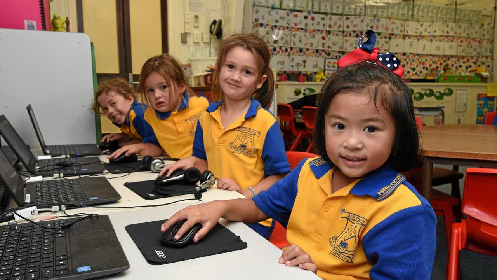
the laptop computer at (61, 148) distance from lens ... 2.14 m.
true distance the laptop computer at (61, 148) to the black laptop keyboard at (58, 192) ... 0.83 m.
